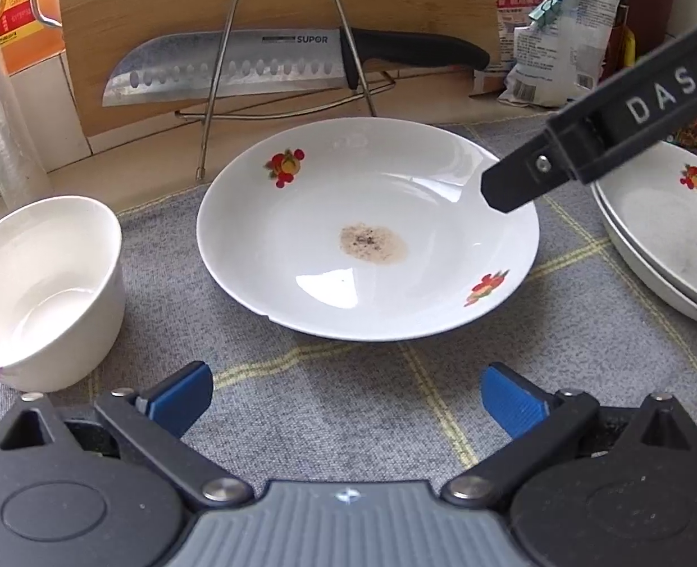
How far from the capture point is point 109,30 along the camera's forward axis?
0.21m

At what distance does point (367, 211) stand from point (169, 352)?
0.14m

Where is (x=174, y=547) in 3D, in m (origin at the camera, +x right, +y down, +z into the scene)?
(-0.024, 0.037, 0.046)

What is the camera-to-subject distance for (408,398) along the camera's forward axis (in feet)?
0.57

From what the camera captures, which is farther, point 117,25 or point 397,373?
point 117,25

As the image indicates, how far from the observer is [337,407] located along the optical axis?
0.17 meters

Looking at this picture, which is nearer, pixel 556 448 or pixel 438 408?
pixel 556 448

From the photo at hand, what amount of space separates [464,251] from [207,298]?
0.14 metres

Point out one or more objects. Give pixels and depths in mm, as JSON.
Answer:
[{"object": "grey mat", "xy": [352, 412], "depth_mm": 170}]

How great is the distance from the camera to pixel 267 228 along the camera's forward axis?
0.24m

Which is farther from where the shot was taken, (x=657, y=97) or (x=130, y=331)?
(x=130, y=331)

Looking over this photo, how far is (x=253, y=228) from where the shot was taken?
0.763 ft

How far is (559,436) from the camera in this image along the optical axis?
7.4 centimetres

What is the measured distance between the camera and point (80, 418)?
0.08 metres

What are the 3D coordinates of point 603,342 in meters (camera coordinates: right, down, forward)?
(0.131, 0.031, 0.186)

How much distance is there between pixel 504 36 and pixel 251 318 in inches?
14.46

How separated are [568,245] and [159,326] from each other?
23.9 cm

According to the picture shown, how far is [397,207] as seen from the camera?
250 millimetres
